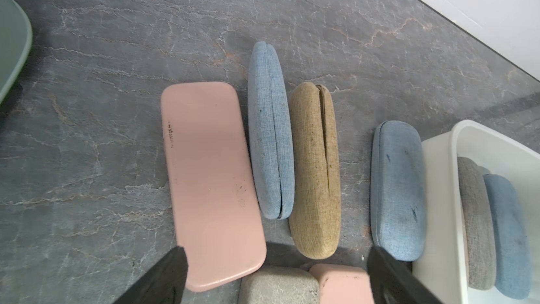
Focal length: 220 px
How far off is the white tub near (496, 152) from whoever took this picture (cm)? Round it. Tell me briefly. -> 32 cm from the camera.
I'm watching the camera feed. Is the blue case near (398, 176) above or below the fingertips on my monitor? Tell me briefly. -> In the image, the blue case near (398, 176) is above the fingertips.
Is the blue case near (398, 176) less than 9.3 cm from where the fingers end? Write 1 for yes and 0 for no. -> 0
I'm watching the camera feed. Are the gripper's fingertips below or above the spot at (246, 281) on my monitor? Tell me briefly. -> In the photo, the gripper's fingertips are above the spot at (246, 281).
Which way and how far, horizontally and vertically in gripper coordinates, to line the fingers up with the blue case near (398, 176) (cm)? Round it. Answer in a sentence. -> Aligning the claw with the blue case near (398, 176) in the end effector's frame takes 15 cm right and 8 cm down.
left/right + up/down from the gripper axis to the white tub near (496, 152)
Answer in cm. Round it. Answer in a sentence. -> It's 33 cm right and 8 cm down in the gripper's frame.
